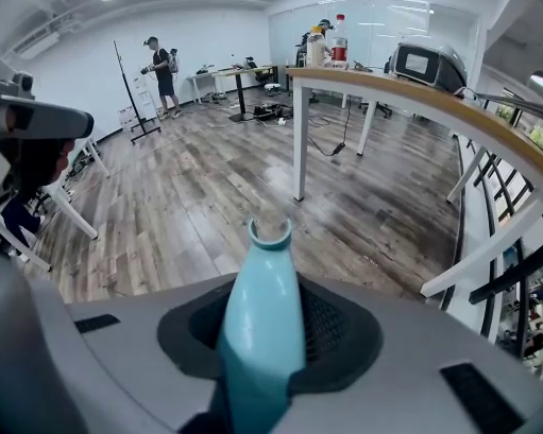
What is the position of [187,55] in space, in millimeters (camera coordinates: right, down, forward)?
(-2267, -4134, 2672)

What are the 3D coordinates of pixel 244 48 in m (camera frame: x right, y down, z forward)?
(-0.838, -4.995, 3.230)

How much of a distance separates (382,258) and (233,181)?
3.752 ft

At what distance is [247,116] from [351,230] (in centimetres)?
236.5

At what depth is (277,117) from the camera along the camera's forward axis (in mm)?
2168

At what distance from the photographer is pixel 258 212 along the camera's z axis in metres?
1.030

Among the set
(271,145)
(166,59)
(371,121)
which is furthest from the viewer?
(166,59)

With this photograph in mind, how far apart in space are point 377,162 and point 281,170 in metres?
0.939

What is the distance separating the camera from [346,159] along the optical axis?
4.417ft

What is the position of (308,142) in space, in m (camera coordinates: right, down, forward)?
(0.406, -0.800, 1.592)

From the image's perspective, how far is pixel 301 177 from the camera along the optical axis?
91.0 cm

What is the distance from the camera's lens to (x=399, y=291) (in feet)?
2.129

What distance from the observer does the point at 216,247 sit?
35.09 inches

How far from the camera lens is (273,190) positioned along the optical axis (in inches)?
45.29

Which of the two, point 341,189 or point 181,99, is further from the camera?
point 181,99

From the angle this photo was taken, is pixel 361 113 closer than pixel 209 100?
Yes

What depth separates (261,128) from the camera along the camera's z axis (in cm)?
192.3

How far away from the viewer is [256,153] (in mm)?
1509

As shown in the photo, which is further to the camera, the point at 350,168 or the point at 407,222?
the point at 350,168

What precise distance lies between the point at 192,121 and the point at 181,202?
224.9cm

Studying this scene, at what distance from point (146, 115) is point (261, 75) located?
3653mm

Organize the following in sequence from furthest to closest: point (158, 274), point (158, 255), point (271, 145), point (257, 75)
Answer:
point (257, 75), point (271, 145), point (158, 255), point (158, 274)

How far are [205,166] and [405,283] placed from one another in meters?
1.743
